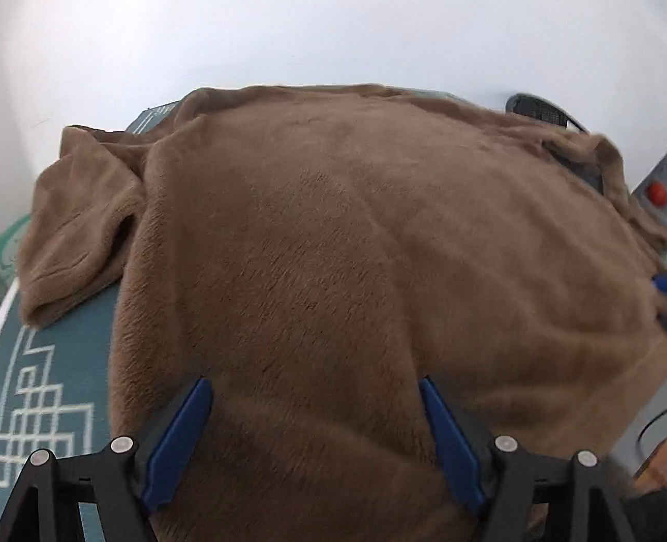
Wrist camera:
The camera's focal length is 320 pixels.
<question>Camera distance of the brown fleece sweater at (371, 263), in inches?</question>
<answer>6.3</answer>
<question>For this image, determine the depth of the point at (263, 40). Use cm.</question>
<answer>53.7</answer>
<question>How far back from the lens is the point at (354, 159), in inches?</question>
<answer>10.2</answer>
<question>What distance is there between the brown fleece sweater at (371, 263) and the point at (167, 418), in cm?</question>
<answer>11.8</answer>
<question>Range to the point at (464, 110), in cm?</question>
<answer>44.3</answer>
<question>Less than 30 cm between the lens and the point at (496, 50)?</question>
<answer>Nope.</answer>
